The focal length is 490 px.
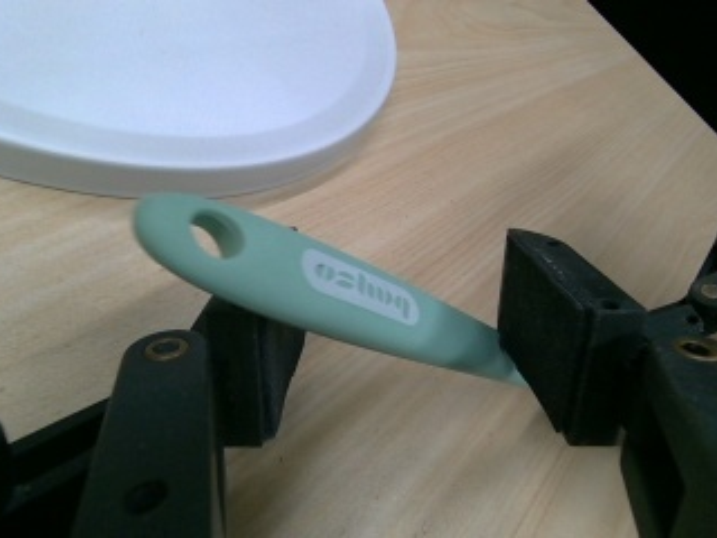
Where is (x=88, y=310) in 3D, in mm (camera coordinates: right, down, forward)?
(-59, 9, 106)

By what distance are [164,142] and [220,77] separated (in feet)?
0.11

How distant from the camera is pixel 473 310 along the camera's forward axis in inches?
6.33

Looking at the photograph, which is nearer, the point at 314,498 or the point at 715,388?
the point at 715,388

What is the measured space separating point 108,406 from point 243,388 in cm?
2.1

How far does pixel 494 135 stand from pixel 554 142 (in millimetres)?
47

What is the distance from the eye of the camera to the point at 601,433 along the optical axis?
8.2 centimetres

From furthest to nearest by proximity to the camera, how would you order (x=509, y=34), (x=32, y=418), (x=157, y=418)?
1. (x=509, y=34)
2. (x=32, y=418)
3. (x=157, y=418)

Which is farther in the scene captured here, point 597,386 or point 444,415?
point 444,415

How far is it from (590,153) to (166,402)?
10.53 inches

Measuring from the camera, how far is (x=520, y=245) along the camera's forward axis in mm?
97

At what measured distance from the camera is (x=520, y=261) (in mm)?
96

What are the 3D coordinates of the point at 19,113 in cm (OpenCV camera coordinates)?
(-7.6, -3.5, 10.9)

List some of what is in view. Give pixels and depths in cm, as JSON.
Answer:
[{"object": "mint-green handle", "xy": [343, 292], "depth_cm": 7.9}]

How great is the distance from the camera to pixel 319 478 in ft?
0.36

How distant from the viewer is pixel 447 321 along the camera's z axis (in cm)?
9.4

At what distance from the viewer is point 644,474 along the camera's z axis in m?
0.07

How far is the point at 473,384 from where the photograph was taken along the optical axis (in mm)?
144
